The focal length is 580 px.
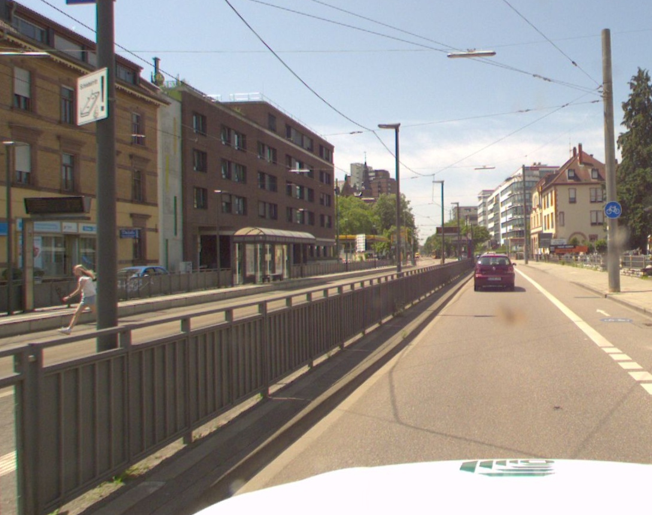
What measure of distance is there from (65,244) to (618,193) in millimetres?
36614

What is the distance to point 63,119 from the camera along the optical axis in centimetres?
4191

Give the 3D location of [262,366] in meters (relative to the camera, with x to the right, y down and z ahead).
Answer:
(-0.53, 1.04, 6.09)

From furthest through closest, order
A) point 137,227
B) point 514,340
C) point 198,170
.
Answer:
point 198,170, point 137,227, point 514,340

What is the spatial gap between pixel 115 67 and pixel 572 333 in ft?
29.1

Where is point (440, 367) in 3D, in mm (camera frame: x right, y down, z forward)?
(1543, 1447, 7634)

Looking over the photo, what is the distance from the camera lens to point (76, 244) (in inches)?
1522

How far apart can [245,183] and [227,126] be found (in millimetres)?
5678

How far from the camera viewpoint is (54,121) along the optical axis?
36.2 meters

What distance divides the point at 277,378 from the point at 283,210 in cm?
6102

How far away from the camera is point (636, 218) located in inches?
1542

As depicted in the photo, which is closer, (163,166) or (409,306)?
(409,306)

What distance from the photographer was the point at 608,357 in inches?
294

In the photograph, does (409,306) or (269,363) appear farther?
(409,306)

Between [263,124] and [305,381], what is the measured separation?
58.1 m

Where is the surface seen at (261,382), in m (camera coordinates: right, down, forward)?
(-0.53, 1.19, 6.06)

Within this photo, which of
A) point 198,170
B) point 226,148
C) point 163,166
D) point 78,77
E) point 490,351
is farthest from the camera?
point 226,148

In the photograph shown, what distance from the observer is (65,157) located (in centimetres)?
3777

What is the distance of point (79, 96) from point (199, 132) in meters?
48.4

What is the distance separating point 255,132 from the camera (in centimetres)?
6047

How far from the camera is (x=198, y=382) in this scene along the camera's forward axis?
4953 millimetres

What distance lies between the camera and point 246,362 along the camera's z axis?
575cm

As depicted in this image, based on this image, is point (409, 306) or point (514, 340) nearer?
point (514, 340)
